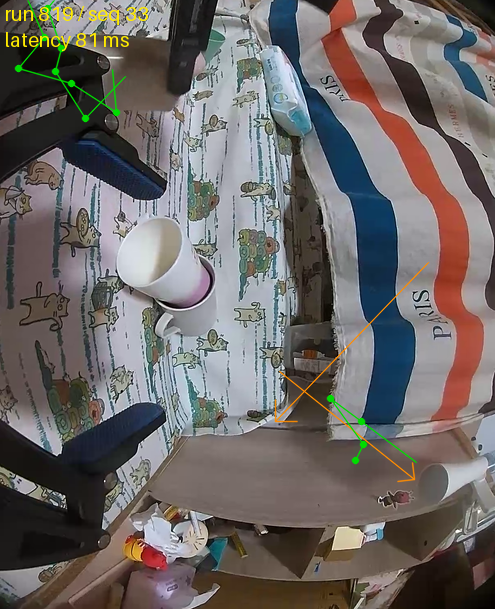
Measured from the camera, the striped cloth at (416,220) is 29.0 cm away.
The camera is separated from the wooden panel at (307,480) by 27.5 cm.
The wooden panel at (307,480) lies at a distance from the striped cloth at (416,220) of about 40.0 cm.
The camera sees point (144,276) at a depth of 26.5 cm.
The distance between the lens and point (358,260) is 34.3 cm.
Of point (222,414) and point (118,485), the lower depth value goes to point (118,485).
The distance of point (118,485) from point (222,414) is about 25.3 cm.
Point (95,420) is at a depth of 19.0 cm.
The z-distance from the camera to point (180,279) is 23.3 cm.
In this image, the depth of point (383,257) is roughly 32.6 cm.
